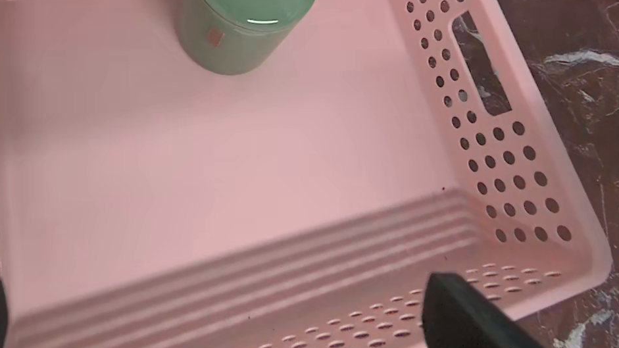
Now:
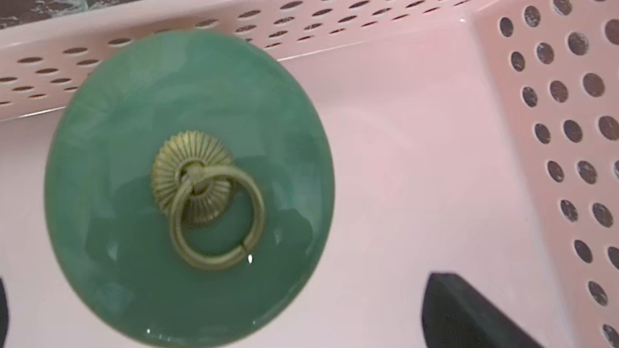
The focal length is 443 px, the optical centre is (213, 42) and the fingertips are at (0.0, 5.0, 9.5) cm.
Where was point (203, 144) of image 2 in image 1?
out of view
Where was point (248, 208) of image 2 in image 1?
out of view
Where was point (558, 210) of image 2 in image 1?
[419, 45]
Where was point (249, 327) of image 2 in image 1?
[288, 17]
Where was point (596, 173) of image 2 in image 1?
[434, 14]
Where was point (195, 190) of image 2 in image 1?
out of view
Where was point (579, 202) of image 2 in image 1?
[428, 35]
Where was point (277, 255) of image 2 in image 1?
out of view
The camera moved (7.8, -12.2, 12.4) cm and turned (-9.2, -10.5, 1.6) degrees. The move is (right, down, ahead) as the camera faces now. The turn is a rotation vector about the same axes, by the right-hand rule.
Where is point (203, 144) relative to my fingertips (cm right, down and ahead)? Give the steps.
In image 1: out of view, so can't triangulate
Depth by eye ≈ 11.2 cm
Right of the camera ≈ -0.2 cm
Down from the camera ≈ 2.4 cm
From the fingertips = (right, down, depth) - fingertips = (-0.2, 2.4, 11.2) - (0.0, 5.0, 9.5) = (-0.2, -2.6, 1.7) cm
Would closing now pinch that exact spot? no
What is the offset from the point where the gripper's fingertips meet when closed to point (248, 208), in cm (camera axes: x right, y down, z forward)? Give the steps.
In image 1: out of view, so can't triangulate
Depth by eye ≈ 11.1 cm
Right of the camera ≈ 0.9 cm
Down from the camera ≈ 3.9 cm
From the fingertips = (right, down, depth) - fingertips = (0.9, 3.9, 11.1) - (0.0, 5.0, 9.5) = (0.9, -1.1, 1.6) cm
Would closing now pinch that exact spot? no
